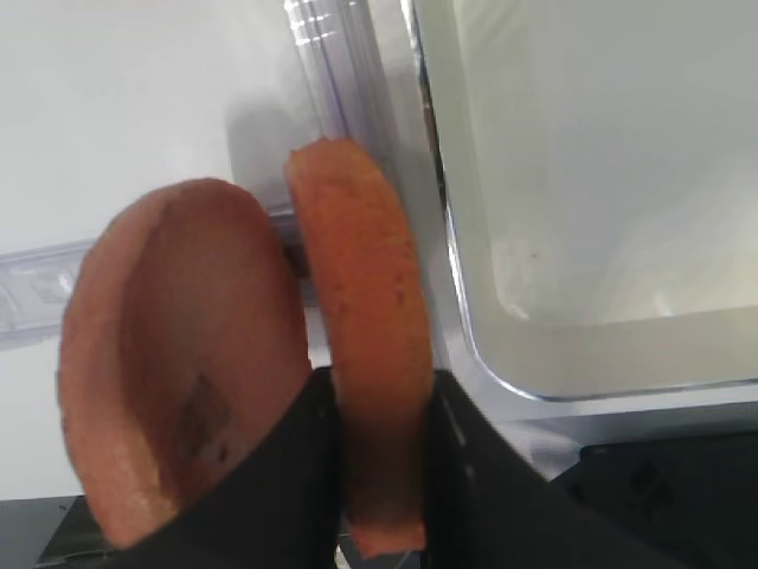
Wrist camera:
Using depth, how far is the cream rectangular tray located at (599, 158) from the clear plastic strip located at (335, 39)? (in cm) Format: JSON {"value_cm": 8.2}
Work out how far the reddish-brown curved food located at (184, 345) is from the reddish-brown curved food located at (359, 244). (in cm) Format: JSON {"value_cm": 5.2}
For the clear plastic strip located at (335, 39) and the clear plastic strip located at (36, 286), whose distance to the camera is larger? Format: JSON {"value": "clear plastic strip located at (36, 286)"}
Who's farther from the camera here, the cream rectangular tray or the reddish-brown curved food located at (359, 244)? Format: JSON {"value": "cream rectangular tray"}
